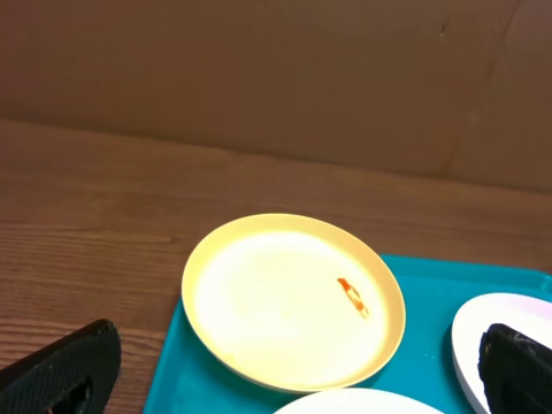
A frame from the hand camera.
how far in front of the tool tip is the yellow-green plate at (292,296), along the approach
Give it in mm. 191 millimetres.
Could you tell me how far to the left or right the yellow-green plate is from the fingers, in mm? 7 millimetres to the left.
